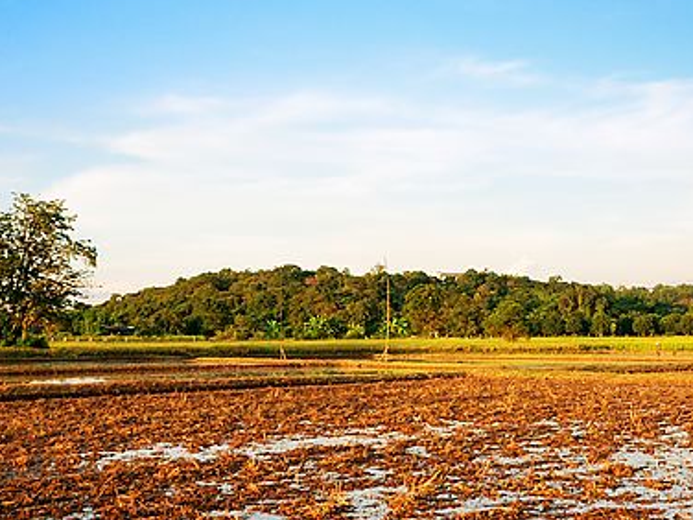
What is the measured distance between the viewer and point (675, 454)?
1817 centimetres

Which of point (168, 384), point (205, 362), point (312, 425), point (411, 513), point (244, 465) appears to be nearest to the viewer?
point (411, 513)

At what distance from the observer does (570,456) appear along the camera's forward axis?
18083mm

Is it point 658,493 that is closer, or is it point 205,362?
point 658,493

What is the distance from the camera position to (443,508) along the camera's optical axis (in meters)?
12.9

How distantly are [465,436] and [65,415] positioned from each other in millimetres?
11381

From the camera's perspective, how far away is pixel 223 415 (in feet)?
88.8

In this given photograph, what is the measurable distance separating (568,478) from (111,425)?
13163 millimetres

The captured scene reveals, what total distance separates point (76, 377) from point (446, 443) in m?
28.7

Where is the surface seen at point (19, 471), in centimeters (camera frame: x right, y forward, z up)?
(-558, 1673, -367)

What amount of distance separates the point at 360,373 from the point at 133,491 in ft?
121

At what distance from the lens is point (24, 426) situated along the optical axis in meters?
23.8

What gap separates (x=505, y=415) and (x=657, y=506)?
14.6 m

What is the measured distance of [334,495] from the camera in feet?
46.1

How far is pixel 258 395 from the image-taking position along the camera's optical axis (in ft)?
114

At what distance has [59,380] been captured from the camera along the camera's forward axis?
4189 cm

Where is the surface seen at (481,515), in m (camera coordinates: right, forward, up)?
(1.79, 12.23, -3.39)

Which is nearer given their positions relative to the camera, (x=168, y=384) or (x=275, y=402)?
(x=275, y=402)

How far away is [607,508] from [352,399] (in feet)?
71.1

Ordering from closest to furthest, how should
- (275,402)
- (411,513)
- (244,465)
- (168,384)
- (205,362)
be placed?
(411,513) < (244,465) < (275,402) < (168,384) < (205,362)

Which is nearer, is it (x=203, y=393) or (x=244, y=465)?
(x=244, y=465)

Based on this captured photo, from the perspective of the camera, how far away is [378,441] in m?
21.1

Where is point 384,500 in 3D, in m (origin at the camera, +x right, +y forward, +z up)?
(0.54, 13.54, -3.50)
